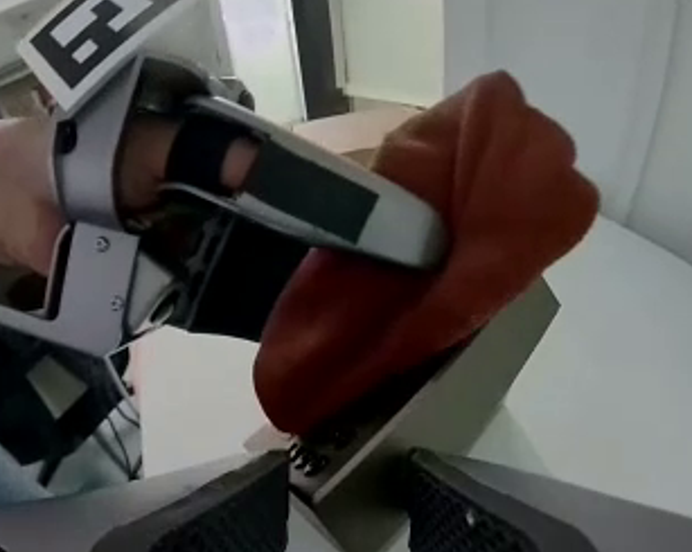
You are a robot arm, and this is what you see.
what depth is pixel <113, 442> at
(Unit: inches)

41.3in.

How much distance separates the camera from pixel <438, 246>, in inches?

5.3in.

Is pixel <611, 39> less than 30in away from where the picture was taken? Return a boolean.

True

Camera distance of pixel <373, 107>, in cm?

136.9cm.

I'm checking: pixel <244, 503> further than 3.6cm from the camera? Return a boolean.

True

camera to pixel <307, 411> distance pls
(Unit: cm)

13.3cm.

